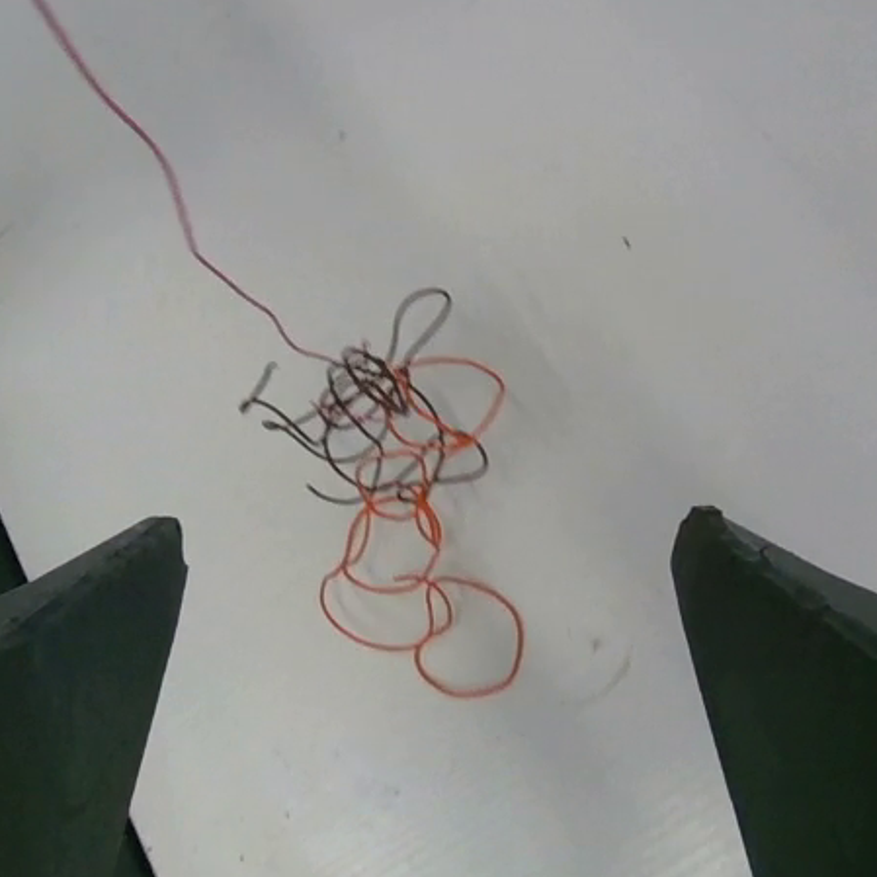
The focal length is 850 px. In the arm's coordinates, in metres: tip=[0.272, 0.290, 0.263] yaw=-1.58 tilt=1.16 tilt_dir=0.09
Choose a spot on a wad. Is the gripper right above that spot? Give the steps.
Wad: pixel (397, 473)
Spot straight below the gripper: (549, 612)
Offset right in the image ≈ -0.072 m
Offset up in the image ≈ 0.067 m
Image right, in the arm's axes = (cos(yaw), sin(yaw)) = (cos(-1.58), sin(-1.58)) = (-0.009, -1.000)
Image up, in the arm's axes = (-sin(yaw), cos(yaw)) = (1.000, -0.009)
Move = offset right * image right + offset up * image up = -0.072 * (-0.009, -1.000) + 0.067 * (1.000, -0.009) = (0.068, 0.071) m
Goal = tip + move = (0.272, 0.290) + (0.068, 0.071) = (0.340, 0.361) m
Distance to move = sqrt(0.068^2 + 0.071^2) = 0.098 m
Lined up (within 0.02 m)? 0.098 >= 0.02, so no
